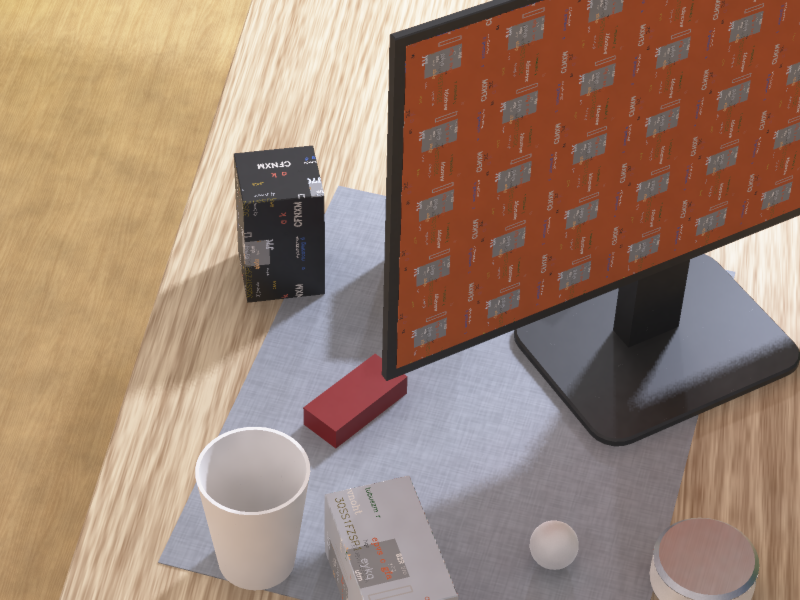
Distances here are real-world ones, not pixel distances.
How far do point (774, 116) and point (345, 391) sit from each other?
0.433 m

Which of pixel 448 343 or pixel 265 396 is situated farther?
pixel 265 396

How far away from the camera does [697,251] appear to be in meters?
1.770

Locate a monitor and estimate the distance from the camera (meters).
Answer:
(593, 196), 1.643 meters

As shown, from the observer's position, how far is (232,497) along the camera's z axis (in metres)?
1.652

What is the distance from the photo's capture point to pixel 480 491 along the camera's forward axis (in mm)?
1722

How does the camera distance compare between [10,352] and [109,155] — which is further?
[109,155]

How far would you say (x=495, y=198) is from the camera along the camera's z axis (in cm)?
158.2

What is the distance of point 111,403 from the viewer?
8.553ft

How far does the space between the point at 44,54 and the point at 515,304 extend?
5.253 ft

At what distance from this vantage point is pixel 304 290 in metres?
1.874

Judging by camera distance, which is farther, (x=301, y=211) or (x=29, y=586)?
(x=29, y=586)

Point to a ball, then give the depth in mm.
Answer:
(554, 545), 1638 mm

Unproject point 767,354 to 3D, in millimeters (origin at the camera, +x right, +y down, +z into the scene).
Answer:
(329, 49, 1828)

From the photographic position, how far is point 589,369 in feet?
5.939

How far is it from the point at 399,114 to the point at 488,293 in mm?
240

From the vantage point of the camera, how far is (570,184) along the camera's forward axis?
1618 mm

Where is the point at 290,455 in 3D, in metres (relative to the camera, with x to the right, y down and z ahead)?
(-0.087, 0.123, 1.617)

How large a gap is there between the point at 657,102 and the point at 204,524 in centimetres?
50.7
